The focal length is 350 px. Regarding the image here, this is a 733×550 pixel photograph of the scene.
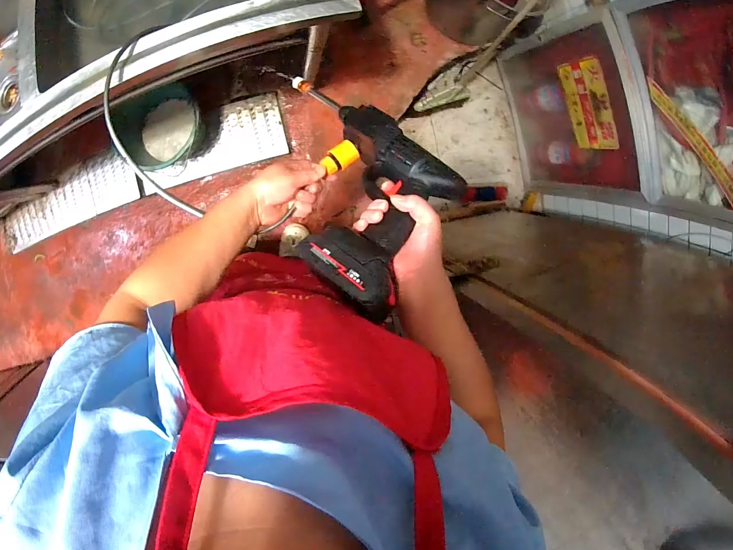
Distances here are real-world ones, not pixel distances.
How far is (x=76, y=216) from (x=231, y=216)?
3.913 feet

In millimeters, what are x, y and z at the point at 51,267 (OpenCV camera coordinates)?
(-1252, -47, 1001)

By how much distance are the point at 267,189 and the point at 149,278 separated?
7.12 inches

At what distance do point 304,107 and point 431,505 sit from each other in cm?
122.6

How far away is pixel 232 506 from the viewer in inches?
6.08

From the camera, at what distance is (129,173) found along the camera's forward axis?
1.059 meters

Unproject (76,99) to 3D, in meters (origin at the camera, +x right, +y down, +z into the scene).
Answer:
(-0.463, -0.302, 0.381)

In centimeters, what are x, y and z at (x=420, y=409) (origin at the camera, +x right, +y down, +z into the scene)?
(3.9, 9.3, 23.3)

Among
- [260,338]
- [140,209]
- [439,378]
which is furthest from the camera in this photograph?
[140,209]

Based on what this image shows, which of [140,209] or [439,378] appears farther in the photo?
[140,209]

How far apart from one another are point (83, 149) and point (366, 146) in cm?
123.9

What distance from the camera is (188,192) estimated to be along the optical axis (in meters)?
1.117

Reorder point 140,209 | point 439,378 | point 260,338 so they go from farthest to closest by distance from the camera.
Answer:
point 140,209 → point 439,378 → point 260,338

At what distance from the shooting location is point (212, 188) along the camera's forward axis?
3.743 ft

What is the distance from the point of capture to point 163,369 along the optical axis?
180 millimetres

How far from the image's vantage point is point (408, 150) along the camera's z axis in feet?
1.380

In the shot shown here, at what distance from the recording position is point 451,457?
213 millimetres

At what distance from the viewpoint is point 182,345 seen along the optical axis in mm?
216

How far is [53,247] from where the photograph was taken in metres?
0.986

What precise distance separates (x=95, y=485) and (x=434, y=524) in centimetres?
19.1

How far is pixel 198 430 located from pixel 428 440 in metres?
0.145

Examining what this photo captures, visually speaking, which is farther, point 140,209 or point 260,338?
point 140,209
